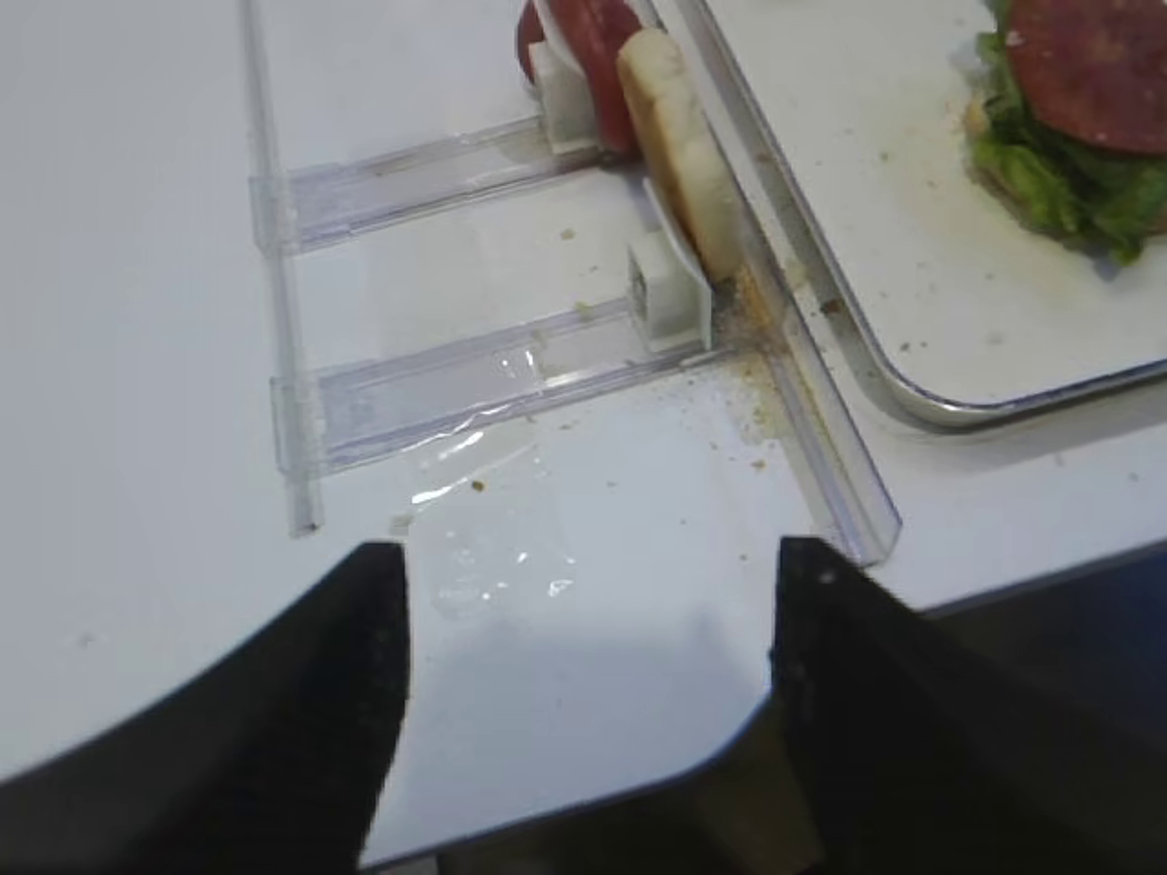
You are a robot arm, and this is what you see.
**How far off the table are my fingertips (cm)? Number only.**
15.1

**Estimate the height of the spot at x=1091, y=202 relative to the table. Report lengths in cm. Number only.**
2.0

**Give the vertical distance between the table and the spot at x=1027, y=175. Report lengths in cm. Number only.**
1.8

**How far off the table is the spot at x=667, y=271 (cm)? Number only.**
4.6

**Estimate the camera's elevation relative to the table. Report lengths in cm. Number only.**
27.0

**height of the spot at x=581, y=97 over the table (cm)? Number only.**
3.3

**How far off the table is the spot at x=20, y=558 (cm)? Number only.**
0.0

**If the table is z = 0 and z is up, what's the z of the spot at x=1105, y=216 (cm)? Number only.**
2.0

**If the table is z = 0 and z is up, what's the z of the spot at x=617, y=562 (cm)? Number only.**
0.0

